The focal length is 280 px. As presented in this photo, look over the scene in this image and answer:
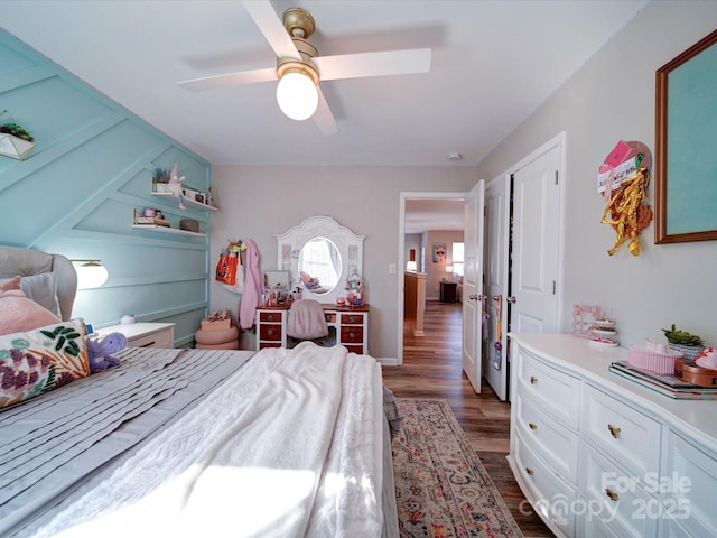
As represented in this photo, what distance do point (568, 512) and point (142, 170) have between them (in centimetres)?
369

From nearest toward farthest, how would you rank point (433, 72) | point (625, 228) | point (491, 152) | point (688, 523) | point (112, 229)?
point (688, 523), point (625, 228), point (433, 72), point (112, 229), point (491, 152)

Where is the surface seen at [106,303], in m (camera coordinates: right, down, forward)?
(-2.02, 0.27, 2.24)

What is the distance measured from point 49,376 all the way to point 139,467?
79 cm

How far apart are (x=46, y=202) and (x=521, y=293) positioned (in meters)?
3.48

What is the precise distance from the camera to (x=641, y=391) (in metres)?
0.93

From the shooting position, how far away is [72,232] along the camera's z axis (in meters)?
1.96

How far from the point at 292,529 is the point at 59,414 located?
40.2 inches

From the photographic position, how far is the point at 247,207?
11.6ft

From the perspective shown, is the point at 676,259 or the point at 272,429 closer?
the point at 272,429

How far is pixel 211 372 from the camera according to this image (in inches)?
55.0

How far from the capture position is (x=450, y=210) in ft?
19.9

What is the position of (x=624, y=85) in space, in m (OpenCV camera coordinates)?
(1.34, -0.92, 1.41)

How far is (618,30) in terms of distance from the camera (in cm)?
143

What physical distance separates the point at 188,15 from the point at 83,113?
4.12ft

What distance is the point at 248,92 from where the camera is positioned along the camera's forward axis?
6.66 ft

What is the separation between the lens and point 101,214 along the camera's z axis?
7.16ft

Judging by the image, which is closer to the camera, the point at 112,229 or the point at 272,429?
the point at 272,429

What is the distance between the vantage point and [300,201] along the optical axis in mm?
3539

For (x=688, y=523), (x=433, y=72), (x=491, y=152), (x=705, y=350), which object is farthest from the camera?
(x=491, y=152)

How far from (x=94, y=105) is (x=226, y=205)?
5.12 ft

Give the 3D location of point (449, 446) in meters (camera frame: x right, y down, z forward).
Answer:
(0.64, 1.25, 1.96)

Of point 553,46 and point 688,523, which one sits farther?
point 553,46
